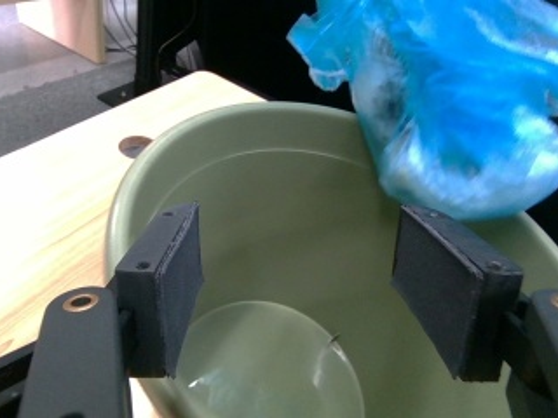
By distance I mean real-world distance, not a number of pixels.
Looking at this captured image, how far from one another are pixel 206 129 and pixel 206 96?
0.428 meters

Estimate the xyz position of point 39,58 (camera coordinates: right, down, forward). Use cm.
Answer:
(-112.4, -70.7, 172.0)

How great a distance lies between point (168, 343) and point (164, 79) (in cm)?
174.8

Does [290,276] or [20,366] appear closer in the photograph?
[20,366]

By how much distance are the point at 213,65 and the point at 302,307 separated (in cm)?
149.9

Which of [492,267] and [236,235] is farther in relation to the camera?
[236,235]

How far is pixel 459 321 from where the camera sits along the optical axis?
0.253 feet

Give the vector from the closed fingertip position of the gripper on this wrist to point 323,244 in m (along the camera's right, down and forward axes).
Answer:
(0.029, 0.020, 0.185)

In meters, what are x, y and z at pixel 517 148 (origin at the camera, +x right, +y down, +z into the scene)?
(0.110, -0.028, 0.178)

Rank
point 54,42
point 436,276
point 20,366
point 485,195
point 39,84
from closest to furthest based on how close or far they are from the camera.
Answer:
point 20,366 < point 436,276 < point 485,195 < point 39,84 < point 54,42

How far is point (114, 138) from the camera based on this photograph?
47.2 cm

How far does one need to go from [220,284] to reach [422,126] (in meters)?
0.197

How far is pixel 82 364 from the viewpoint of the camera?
52mm

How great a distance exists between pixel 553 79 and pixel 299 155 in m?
0.139

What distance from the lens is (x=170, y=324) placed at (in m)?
0.076

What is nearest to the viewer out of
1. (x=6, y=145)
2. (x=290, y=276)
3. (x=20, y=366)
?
(x=20, y=366)

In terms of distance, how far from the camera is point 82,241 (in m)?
0.353

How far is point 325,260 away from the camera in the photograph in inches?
12.09

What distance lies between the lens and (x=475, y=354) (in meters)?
0.076

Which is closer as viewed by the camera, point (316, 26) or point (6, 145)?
point (316, 26)

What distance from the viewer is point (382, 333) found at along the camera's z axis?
300 millimetres

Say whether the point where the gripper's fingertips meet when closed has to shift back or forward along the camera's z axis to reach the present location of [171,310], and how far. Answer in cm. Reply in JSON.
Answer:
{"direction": "back", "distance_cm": 3.6}

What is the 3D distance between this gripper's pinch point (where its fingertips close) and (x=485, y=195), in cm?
11.6

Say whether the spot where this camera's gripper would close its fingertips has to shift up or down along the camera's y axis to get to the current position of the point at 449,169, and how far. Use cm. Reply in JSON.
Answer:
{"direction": "up", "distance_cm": 2.7}

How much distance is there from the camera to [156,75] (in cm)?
158.3

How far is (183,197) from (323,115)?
0.334ft

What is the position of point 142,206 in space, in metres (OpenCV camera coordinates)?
(-0.060, -0.001, 0.164)
